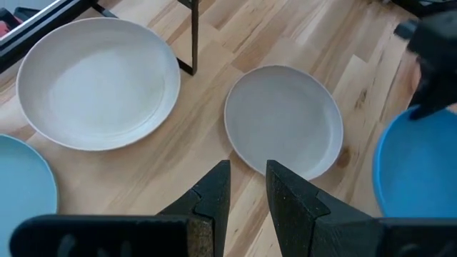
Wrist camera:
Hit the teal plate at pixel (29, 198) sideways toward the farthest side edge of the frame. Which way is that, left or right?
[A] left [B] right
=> [B] right
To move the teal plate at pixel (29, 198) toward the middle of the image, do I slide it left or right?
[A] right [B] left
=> [A] right
